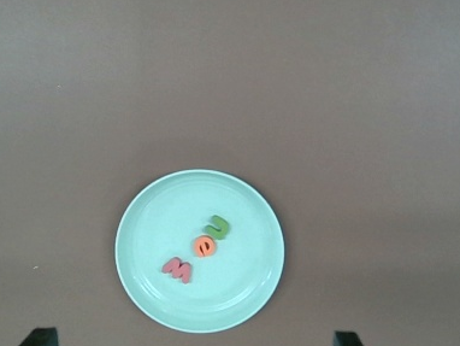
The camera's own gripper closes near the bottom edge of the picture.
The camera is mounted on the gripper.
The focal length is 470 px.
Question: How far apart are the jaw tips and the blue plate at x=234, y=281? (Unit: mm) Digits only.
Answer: 415

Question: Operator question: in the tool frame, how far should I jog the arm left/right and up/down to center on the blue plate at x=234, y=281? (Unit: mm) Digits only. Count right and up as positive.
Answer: (19, -121)

